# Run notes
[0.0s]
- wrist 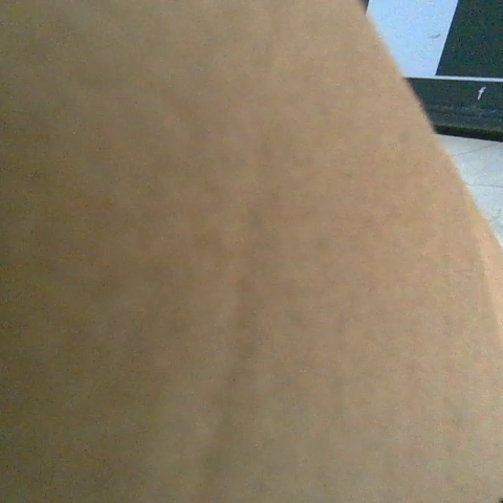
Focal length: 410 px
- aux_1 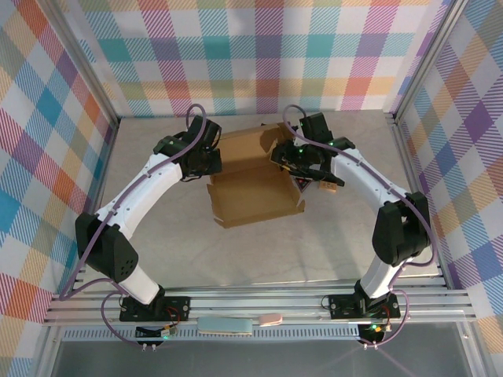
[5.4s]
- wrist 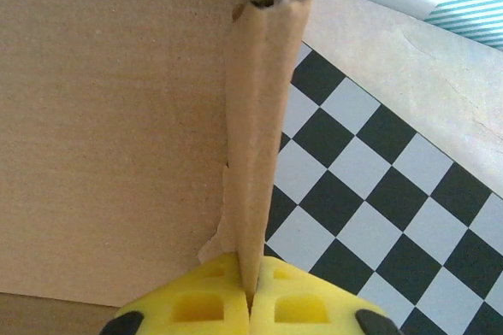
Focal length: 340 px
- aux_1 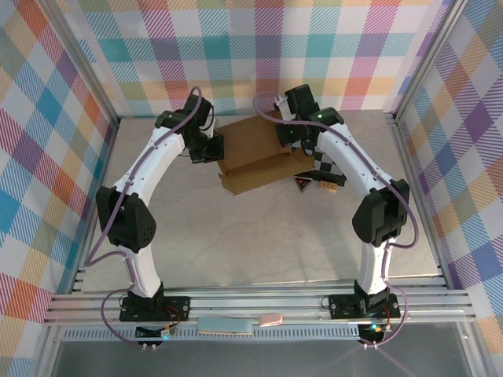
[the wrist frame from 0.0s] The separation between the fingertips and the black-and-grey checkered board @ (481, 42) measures 18 cm.
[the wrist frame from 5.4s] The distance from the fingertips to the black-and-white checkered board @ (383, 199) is 22 cm.
